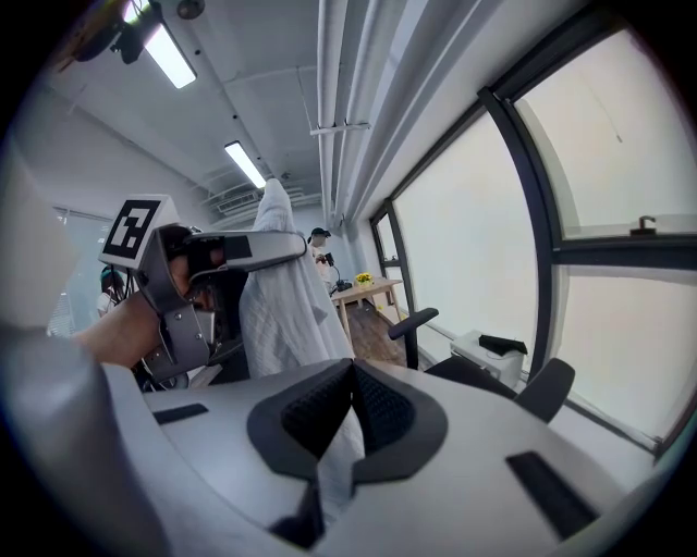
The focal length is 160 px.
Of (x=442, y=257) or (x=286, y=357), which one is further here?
(x=442, y=257)

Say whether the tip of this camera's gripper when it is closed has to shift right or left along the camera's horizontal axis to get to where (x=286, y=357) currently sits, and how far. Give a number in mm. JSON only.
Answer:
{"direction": "left", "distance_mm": 57}

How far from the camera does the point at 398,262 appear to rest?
2397mm

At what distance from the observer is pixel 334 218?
122.77 inches

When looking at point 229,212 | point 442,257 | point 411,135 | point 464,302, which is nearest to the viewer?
point 411,135

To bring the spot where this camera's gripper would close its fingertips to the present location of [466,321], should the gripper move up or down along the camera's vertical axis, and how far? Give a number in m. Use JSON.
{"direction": "down", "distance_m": 0.329}

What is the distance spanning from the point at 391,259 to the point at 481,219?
1.774 metres

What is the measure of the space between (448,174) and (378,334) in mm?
2002

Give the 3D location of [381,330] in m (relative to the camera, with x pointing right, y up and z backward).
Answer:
(0.437, -0.757, -2.311)

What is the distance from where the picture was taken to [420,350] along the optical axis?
59.53 inches

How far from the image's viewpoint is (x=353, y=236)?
3461mm

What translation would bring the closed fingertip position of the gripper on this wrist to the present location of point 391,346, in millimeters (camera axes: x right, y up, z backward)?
(469, -741, -1694)

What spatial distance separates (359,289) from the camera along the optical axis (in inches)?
69.37

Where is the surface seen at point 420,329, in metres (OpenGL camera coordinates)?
(0.840, -0.617, -1.861)

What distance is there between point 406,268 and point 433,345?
3.414 ft

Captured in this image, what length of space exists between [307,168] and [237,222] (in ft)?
7.004

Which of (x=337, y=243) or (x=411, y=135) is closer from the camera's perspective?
(x=411, y=135)

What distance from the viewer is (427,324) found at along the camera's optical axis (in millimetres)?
1892

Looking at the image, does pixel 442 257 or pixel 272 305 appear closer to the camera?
pixel 272 305

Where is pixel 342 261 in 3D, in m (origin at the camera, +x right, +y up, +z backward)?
(-0.215, 0.390, -3.774)

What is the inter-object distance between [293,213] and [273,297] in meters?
4.267

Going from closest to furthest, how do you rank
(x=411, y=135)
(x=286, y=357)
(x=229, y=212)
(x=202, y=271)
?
(x=202, y=271), (x=286, y=357), (x=411, y=135), (x=229, y=212)

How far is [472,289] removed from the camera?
3.738 ft

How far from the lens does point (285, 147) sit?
2315 millimetres

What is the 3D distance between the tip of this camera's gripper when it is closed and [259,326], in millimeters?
94

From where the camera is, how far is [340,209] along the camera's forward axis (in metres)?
2.690

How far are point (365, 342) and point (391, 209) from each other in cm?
180.1
